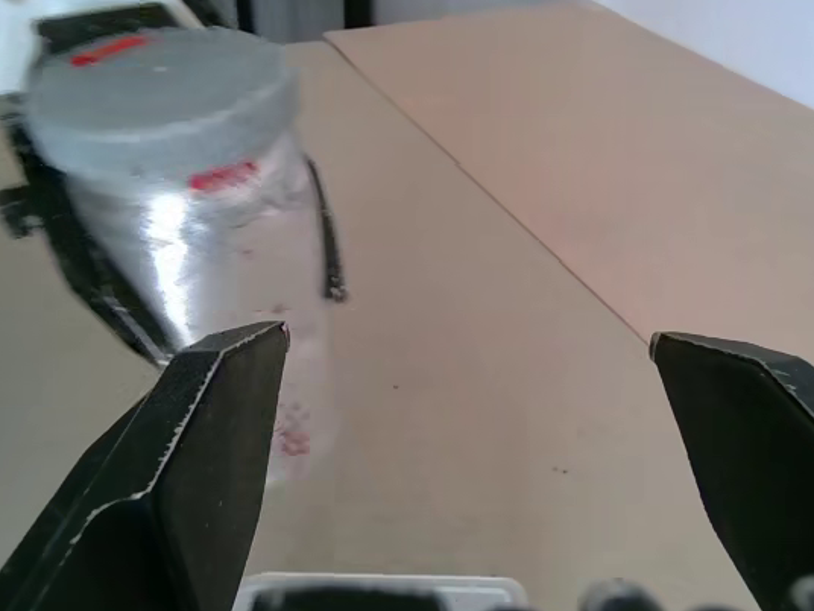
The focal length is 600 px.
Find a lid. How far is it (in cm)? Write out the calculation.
Position in the image: (149, 107)
Endpoints: (27, 125), (295, 87)
Apparent span = sqrt((295 - 27)^2 + (125 - 87)^2) = 271 px
Real span: about 5.1 cm
Distance = focal length * real span / apparent span = 600 * 5.1 / 271 = 11.3 cm
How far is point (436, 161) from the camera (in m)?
0.485
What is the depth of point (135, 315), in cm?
13.7
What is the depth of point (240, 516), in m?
0.078
